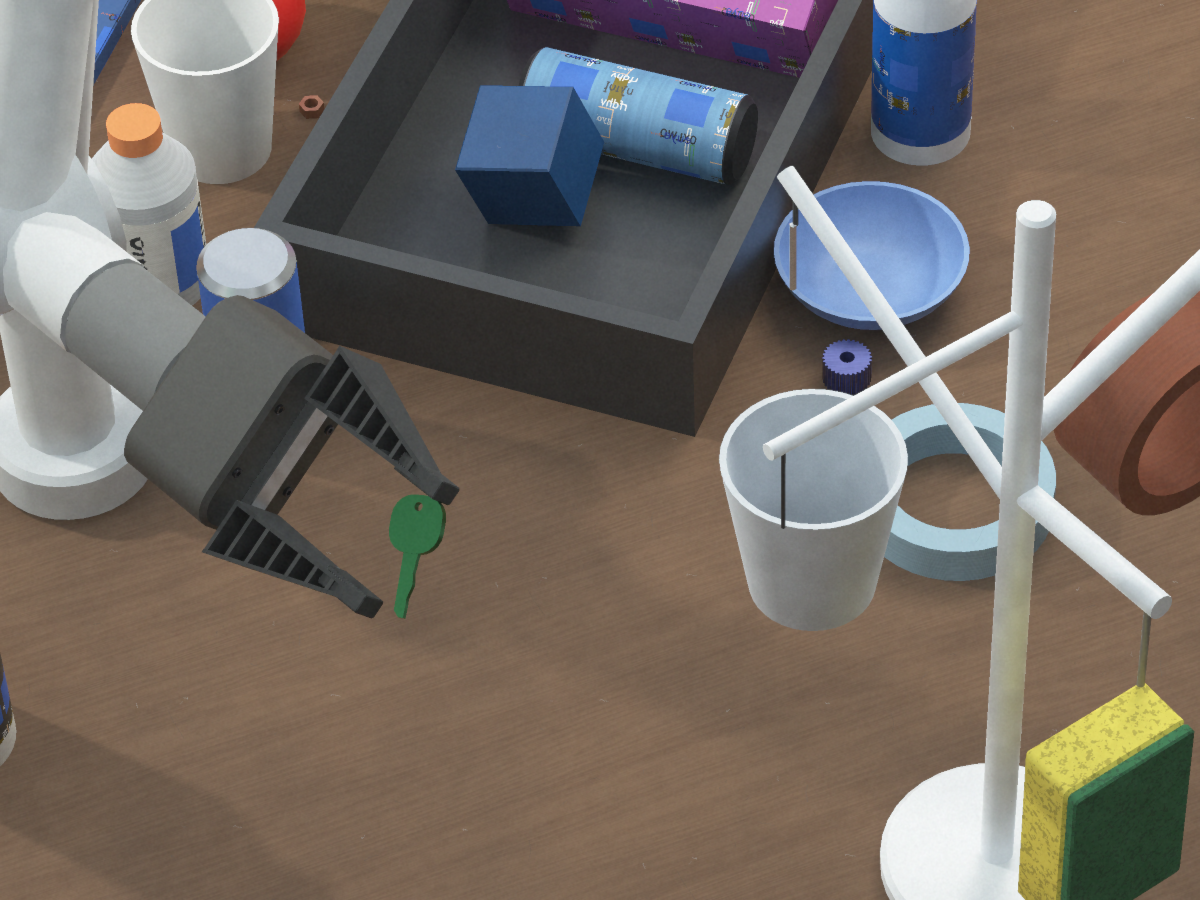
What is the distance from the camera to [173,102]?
2.467 metres

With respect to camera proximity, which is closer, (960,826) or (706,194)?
(960,826)

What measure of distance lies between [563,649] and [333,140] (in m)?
0.349

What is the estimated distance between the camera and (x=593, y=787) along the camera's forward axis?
2.218 meters

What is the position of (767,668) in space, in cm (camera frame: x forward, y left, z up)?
(226.7, -8.8, -11.5)

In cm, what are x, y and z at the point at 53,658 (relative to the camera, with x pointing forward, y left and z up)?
(228.7, 29.0, -11.0)

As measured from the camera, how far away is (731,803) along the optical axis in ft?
7.247

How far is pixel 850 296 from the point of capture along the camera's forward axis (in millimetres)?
2440

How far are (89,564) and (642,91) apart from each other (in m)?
0.430

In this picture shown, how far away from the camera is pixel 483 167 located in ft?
7.992

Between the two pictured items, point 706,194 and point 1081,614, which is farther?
point 706,194

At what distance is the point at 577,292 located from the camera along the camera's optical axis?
2450 millimetres

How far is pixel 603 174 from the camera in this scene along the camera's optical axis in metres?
2.513

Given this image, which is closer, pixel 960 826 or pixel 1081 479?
pixel 960 826

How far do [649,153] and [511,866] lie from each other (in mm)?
491

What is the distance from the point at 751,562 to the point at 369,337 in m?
0.563

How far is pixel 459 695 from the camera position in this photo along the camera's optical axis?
2.261 metres
